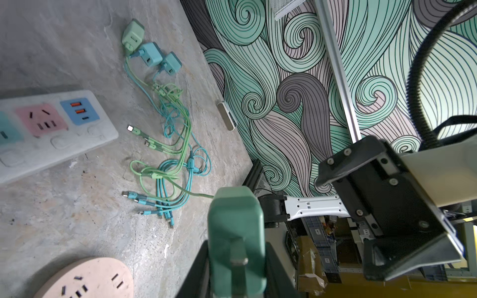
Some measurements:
measured depth of the white power strip near <52, 126> (inches): 8
range the white power strip near <52, 126> to the plug near <133, 34> (inches): 9
distance from camera to the plug near <133, 34> (inches): 14
